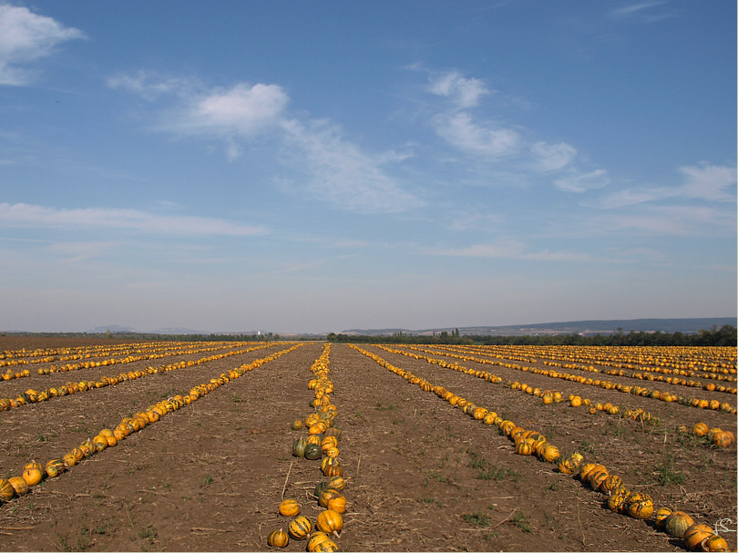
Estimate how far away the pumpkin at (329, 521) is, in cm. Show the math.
Edge pixels: (315, 521), (343, 521)
Actual span: about 32.8 cm
Span in the image = 343 - 315 = 28 px
Focal length: about 510 px
Depth = focal length * actual span / span in the image = 510 * 32.8 / 28 = 597.4 cm
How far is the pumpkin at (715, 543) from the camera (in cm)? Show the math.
Edge pixels: (701, 545), (728, 545)
Actual span: about 30.0 cm
Span in the image = 728 - 701 = 27 px
Depth = focal length * actual span / span in the image = 510 * 30.0 / 27 = 566.7 cm
